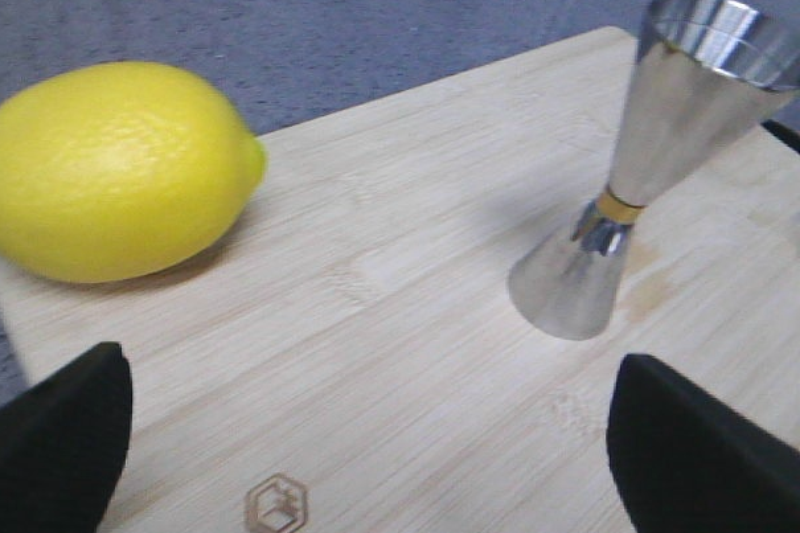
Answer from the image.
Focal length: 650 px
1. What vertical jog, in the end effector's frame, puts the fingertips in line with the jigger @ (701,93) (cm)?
Shift 4.1 cm up.
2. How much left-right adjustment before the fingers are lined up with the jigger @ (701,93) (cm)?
8.3 cm to the right or so.
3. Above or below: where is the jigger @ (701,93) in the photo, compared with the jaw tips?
The jigger @ (701,93) appears above the jaw tips in the photo.
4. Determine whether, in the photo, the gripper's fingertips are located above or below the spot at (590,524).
The gripper's fingertips appear above the spot at (590,524) in the photo.
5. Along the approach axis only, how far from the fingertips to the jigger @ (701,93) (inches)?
About 2.6 in along the axis.
